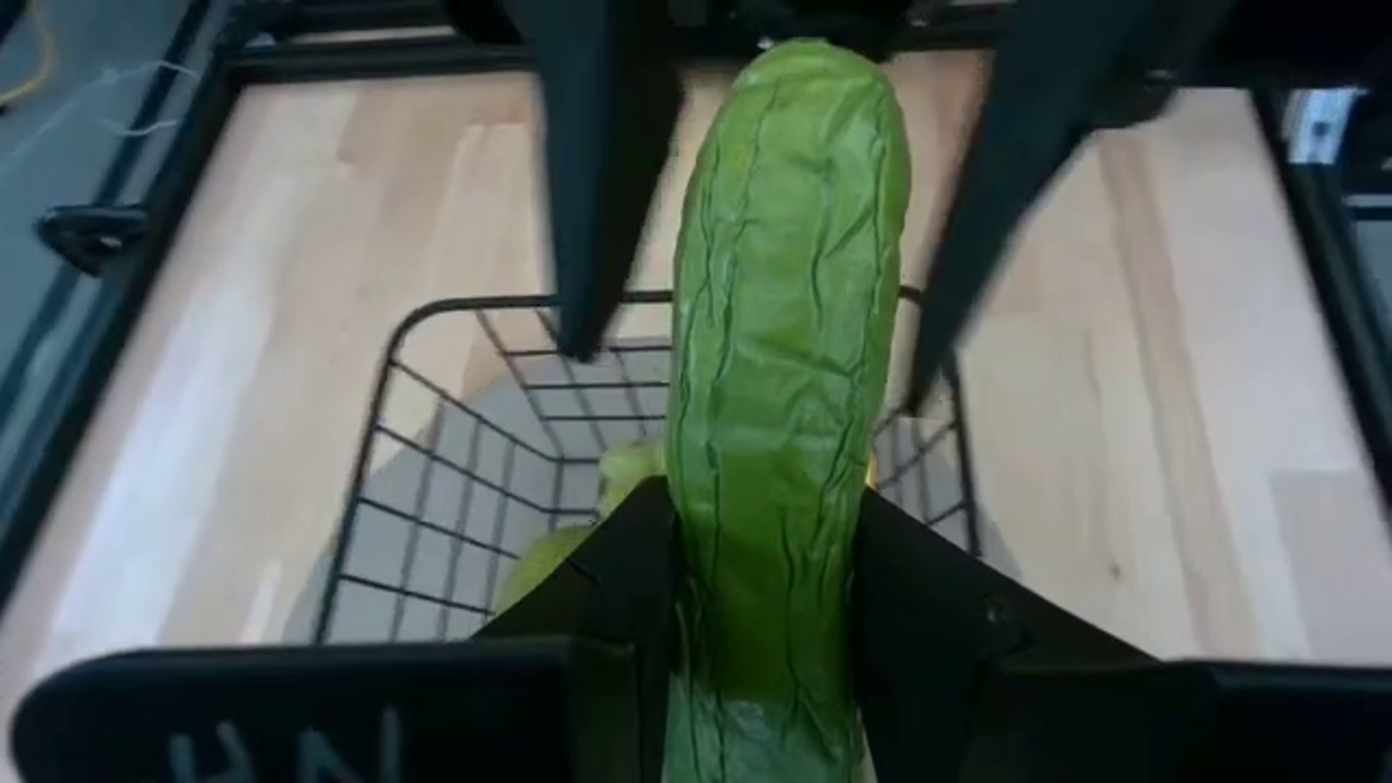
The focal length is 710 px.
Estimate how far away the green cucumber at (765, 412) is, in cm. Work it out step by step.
Physical size: about 2.5 cm
Edge pixels: (669, 404), (873, 421)
Size in the image = sqrt((873 - 669)^2 + (421 - 404)^2) = 205 px
Depth = focal length * physical size / size in the image = 710 * 2.5 / 205 = 8.7 cm
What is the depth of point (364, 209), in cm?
53.6
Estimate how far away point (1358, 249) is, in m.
0.438
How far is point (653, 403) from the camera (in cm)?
43.0
